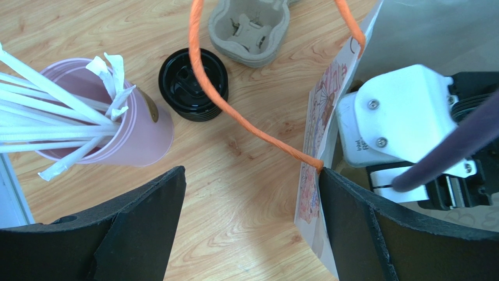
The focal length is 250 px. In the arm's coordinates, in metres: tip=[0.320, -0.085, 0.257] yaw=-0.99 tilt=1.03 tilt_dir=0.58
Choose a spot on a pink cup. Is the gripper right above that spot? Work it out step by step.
Pink cup: at (139, 144)
Going straight down, the gripper lands at: (253, 179)
Error right in the image ≈ -0.134 m
Error up in the image ≈ 0.038 m
Image right, in the arm's axes = (cos(yaw), sin(yaw)) = (cos(-0.99), sin(-0.99)) = (0.549, -0.836)
Image up, in the arm's axes = (-sin(yaw), cos(yaw)) = (0.836, 0.549)
Move = error right × image right + error up × image up = -0.134 × (0.549, -0.836) + 0.038 × (0.836, 0.549) = (-0.042, 0.133) m
New position = tip + move = (0.320, -0.085) + (-0.042, 0.133) = (0.278, 0.048) m
Distance to move = √((-0.042)² + 0.133²) = 0.139 m
Lined up (within 0.02 m)? 0.139 ≥ 0.02, so no
